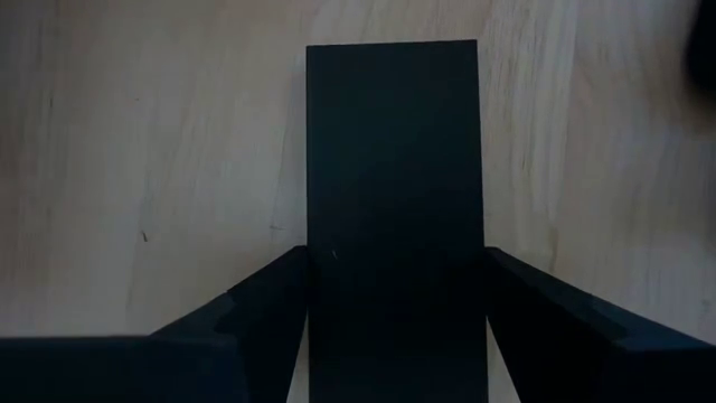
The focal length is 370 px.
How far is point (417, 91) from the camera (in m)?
0.09
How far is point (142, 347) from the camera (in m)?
0.04
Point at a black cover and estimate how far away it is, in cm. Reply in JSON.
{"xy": [396, 311], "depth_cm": 9.4}
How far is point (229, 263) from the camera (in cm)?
10.2
